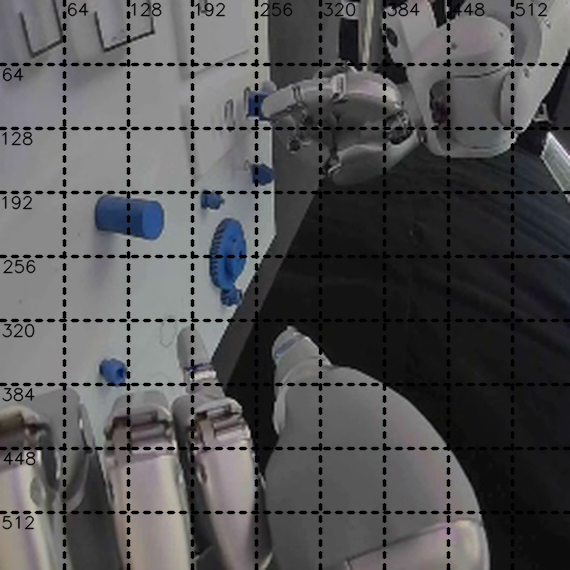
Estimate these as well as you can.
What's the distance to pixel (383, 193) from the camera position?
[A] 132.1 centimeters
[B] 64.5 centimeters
A
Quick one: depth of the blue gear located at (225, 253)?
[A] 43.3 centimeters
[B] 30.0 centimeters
B
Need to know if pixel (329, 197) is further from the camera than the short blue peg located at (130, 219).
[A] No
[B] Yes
B
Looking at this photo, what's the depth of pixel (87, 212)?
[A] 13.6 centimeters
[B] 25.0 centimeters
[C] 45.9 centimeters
A
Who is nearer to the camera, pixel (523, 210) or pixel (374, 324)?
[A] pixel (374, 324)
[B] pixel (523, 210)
A
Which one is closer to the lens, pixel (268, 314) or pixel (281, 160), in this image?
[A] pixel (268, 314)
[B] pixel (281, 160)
B
